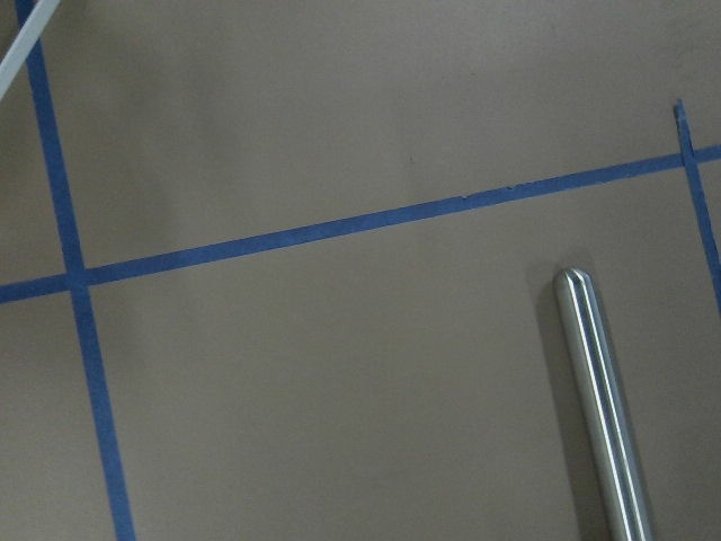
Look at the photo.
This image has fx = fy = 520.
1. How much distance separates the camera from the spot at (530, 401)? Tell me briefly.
The spot at (530, 401) is at a depth of 333 millimeters.
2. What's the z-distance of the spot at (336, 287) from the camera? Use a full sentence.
Along the camera's viewing axis, the spot at (336, 287) is 319 millimeters out.
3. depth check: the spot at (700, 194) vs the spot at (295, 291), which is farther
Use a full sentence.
Comparing the spot at (700, 194) with the spot at (295, 291), the object at greater depth is the spot at (700, 194).
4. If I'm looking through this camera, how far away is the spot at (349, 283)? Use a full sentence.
The spot at (349, 283) lies at roughly 320 millimeters from the camera.
